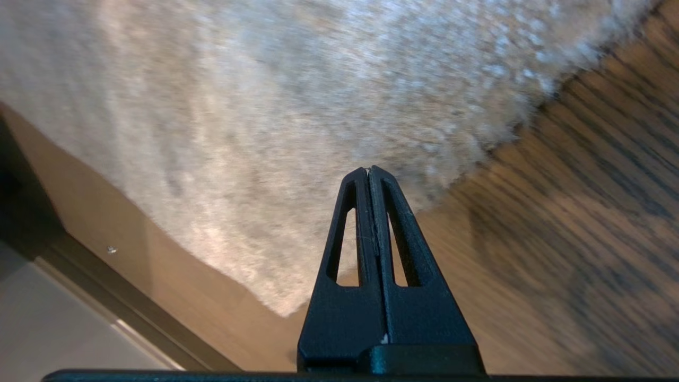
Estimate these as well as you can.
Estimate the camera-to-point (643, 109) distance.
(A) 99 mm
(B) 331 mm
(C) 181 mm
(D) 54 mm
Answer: A
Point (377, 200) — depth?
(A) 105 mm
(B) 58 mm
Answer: A
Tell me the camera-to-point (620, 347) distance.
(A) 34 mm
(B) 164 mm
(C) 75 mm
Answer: B
